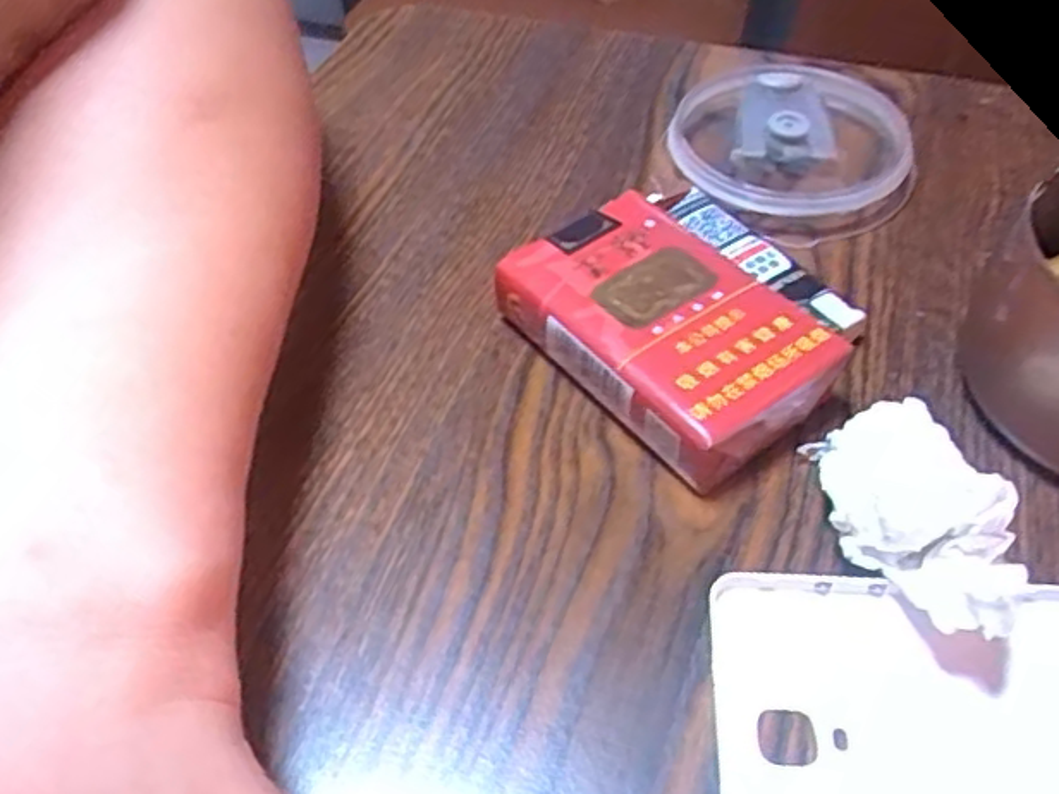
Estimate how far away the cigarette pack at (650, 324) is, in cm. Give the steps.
Endpoints: (562, 227), (786, 432)
Physical size ≈ 8.4 cm
Apparent size = √((786 − 562)² + (432 − 227)²) = 304 px
Focal length ≈ 970 px
Distance = focal length × physical size ÷ apparent size = 970 × 8.4 ÷ 304 = 26.8 cm
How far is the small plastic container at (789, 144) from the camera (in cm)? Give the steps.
Endpoints: (666, 150), (914, 150)
Physical size ≈ 8.4 cm
Apparent size = 914 − 666 = 248 px
Distance = focal length × physical size ÷ apparent size = 970 × 8.4 ÷ 248 = 32.9 cm
